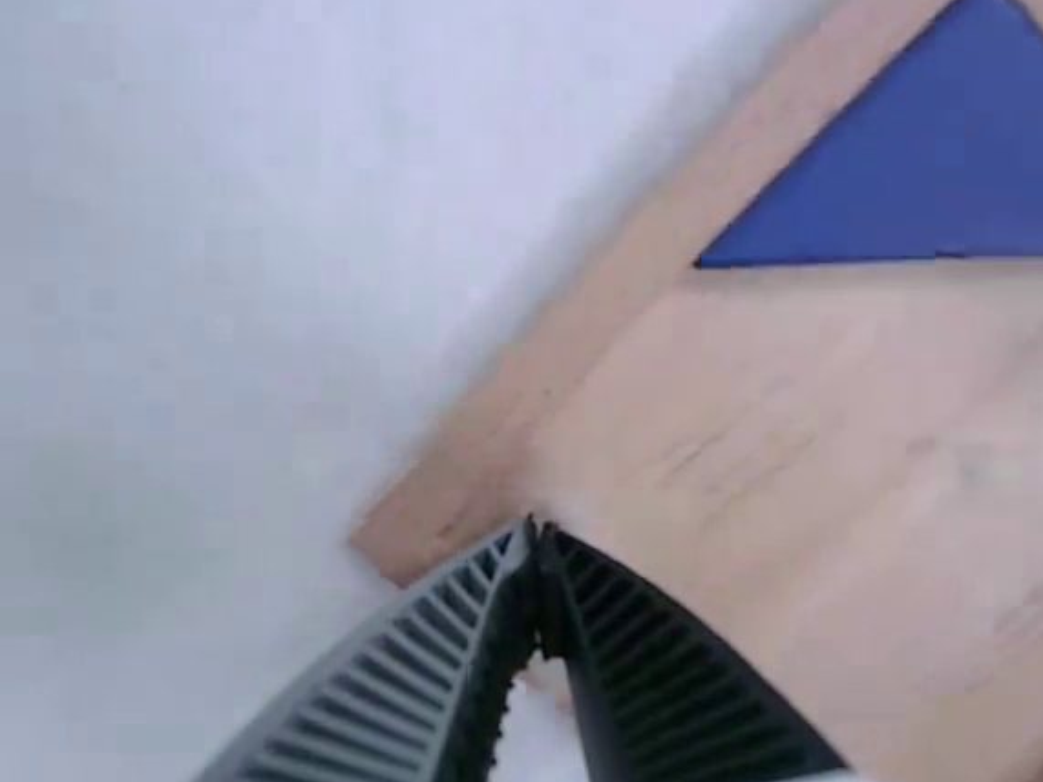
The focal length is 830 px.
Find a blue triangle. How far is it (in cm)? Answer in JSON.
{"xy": [969, 156], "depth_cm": 10.6}
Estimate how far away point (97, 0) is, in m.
0.094
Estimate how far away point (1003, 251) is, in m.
0.110
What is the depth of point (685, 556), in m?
0.129
